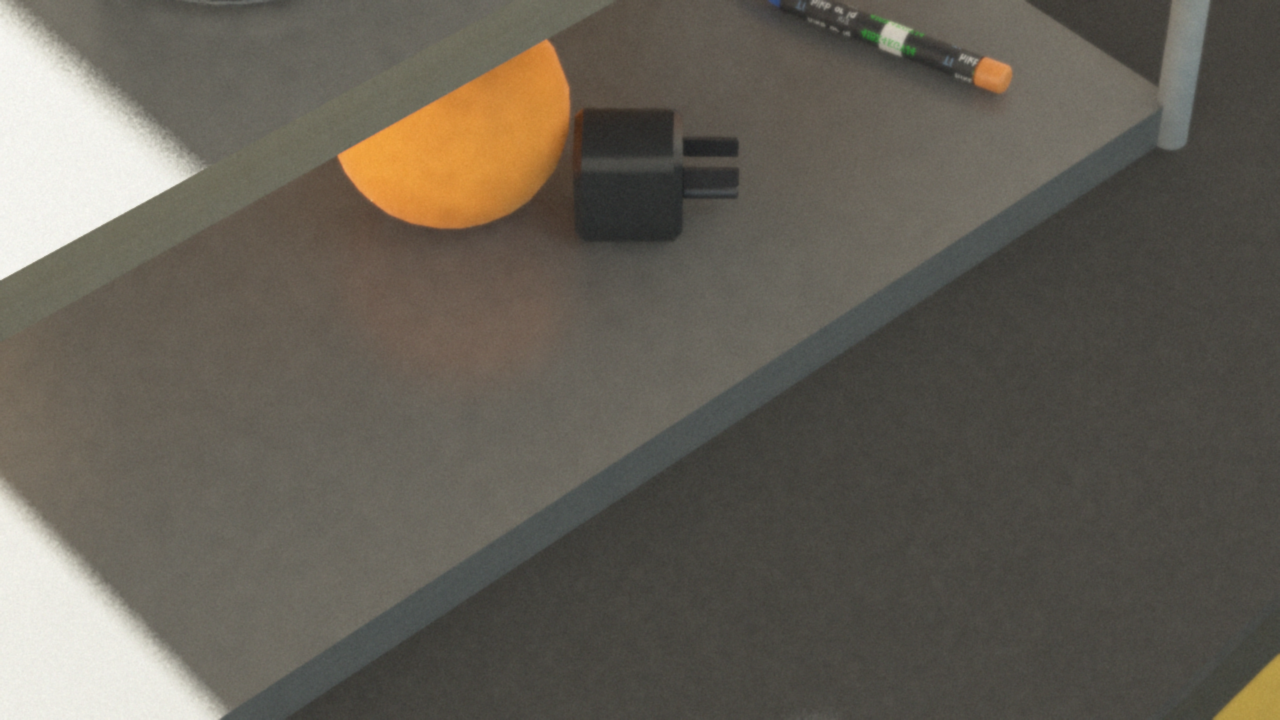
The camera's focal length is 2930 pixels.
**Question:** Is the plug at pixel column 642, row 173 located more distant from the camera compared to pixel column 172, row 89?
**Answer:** yes

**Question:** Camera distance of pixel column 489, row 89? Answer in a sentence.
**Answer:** The depth is 31.5 in.

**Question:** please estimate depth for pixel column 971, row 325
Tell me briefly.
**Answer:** 32.9 in from the camera.

